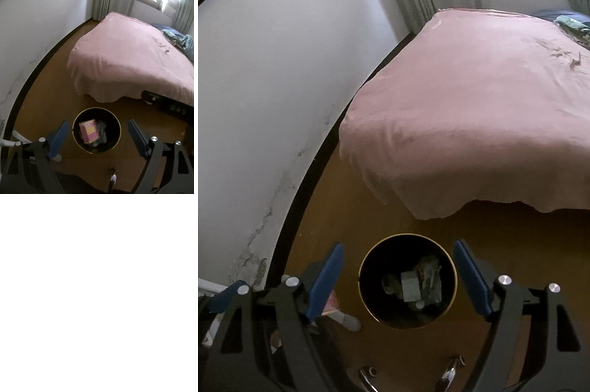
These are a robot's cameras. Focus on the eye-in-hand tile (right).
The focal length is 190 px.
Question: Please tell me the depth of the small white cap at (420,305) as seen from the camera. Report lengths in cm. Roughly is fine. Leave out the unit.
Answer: 50

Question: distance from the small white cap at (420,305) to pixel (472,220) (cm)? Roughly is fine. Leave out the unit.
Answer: 35

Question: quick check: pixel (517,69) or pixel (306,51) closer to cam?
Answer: pixel (517,69)

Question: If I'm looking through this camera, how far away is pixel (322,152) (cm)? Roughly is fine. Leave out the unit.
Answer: 102

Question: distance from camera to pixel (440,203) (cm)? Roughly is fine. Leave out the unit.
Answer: 43

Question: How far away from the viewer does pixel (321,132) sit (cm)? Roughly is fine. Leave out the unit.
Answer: 99

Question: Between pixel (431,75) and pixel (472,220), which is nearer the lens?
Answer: pixel (431,75)

